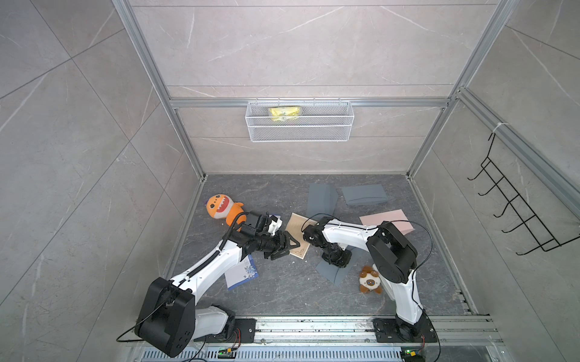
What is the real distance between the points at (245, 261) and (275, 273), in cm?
13.8
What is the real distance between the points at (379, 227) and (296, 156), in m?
0.72
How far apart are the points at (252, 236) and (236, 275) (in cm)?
30.1
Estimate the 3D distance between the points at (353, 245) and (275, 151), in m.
0.71
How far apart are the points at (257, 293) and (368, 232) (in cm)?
50.8
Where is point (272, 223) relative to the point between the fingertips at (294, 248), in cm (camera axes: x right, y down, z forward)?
-7.8, -9.5, -1.1
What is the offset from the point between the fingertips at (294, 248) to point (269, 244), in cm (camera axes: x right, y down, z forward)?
-8.1, -3.6, -8.9
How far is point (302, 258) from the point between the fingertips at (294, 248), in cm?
13.7
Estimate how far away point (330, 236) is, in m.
0.68
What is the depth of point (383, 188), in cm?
116.7
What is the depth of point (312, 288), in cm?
84.3
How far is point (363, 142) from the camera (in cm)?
111.3
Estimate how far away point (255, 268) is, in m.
0.89
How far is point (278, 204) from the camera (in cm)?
110.0
